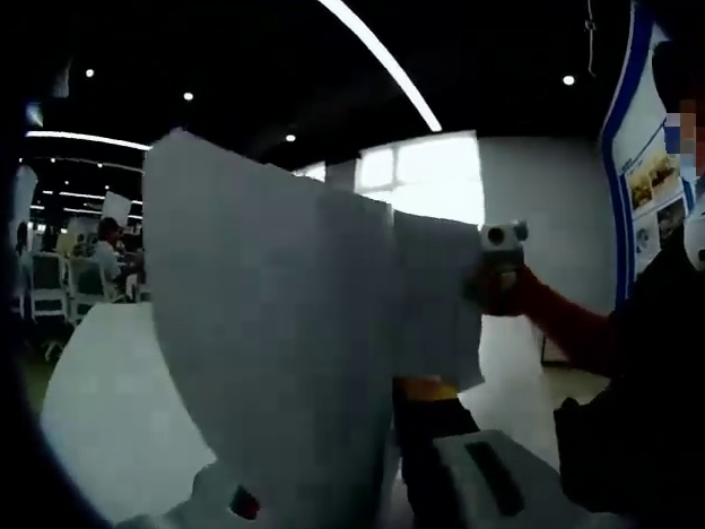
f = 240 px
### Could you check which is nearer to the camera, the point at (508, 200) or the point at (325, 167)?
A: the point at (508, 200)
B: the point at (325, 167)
A: the point at (508, 200)

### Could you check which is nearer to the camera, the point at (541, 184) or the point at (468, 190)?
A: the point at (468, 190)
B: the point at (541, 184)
B: the point at (541, 184)

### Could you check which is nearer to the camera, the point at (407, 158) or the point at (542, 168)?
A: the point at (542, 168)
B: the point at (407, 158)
A: the point at (542, 168)

